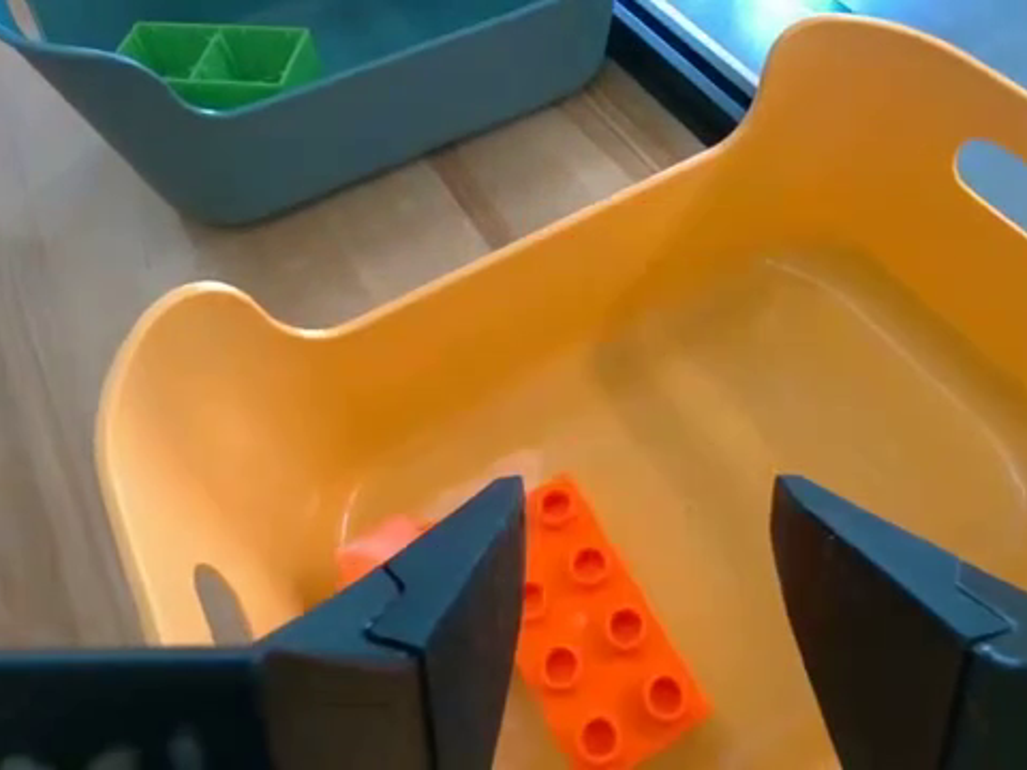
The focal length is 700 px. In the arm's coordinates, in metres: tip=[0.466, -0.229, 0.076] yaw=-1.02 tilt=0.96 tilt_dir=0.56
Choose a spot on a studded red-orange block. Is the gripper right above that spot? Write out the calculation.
Studded red-orange block: at (604, 621)
Going straight down, the gripper lands at: (642, 607)
Error right in the image ≈ -0.009 m
Error up in the image ≈ -0.003 m
Image right, in the arm's axes = (cos(yaw), sin(yaw)) = (cos(-1.02), sin(-1.02)) = (0.523, -0.852)
Image up, in the arm's axes = (-sin(yaw), cos(yaw)) = (0.852, 0.523)
Move = error right × image right + error up × image up = -0.009 × (0.523, -0.852) + (-0.003) × (0.852, 0.523) = (-0.007, 0.006) m
Goal = tip + move = (0.466, -0.229) + (-0.007, 0.006) = (0.459, -0.223) m
Distance to move = √((-0.007)² + 0.006²) = 0.009 m
Lined up (within 0.02 m)? 0.009 < 0.02, so yes
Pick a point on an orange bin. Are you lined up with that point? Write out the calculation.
Orange bin: at (899, 407)
Going straight down, the gripper lands at: (642, 607)
Error right in the image ≈ 0.080 m
Error up in the image ≈ 0.066 m
Image right, in the arm's axes = (cos(yaw), sin(yaw)) = (cos(-1.02), sin(-1.02)) = (0.523, -0.852)
Image up, in the arm's axes = (-sin(yaw), cos(yaw)) = (0.852, 0.523)
Move = error right × image right + error up × image up = 0.080 × (0.523, -0.852) + 0.066 × (0.852, 0.523) = (0.098, -0.034) m
Goal = tip + move = (0.466, -0.229) + (0.098, -0.034) = (0.564, -0.263) m
Distance to move = √(0.098² + (-0.034)²) = 0.104 m
Lined up (within 0.02 m)? 0.104 ≥ 0.02, so no
